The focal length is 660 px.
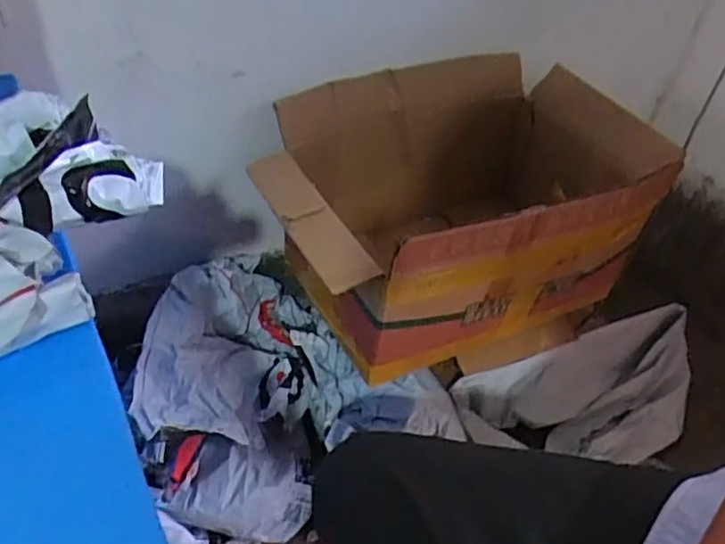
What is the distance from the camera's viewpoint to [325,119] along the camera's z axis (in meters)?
0.847

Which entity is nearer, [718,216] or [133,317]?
[133,317]

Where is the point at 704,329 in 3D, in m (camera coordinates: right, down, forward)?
(0.661, 0.111, 1.272)

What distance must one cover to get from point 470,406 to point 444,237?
401mm

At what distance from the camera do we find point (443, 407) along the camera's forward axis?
88.7 cm

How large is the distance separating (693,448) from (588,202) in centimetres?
71.3

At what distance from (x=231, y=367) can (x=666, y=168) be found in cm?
61.8

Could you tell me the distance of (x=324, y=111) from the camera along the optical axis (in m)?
0.827

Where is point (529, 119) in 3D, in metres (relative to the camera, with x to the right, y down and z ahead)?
(0.263, -0.241, 1.037)

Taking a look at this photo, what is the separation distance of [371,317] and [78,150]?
0.404m

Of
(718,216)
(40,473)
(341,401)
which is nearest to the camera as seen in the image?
(40,473)

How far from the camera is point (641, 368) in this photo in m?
1.139

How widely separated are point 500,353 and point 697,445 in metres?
0.551

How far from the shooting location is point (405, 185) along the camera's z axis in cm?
108.1

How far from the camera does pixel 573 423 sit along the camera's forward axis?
44.02 inches

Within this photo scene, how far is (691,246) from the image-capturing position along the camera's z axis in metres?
1.277

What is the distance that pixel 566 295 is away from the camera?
2.976 ft

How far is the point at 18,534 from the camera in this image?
0.326 metres

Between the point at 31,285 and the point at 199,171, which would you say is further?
the point at 199,171

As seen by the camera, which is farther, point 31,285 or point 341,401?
point 341,401

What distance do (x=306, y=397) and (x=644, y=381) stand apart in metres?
0.587

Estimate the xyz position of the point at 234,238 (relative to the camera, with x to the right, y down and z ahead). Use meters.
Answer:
(-0.196, -0.051, 1.005)

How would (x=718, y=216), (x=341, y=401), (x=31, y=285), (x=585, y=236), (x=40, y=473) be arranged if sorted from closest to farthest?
(x=40, y=473) < (x=31, y=285) < (x=585, y=236) < (x=341, y=401) < (x=718, y=216)
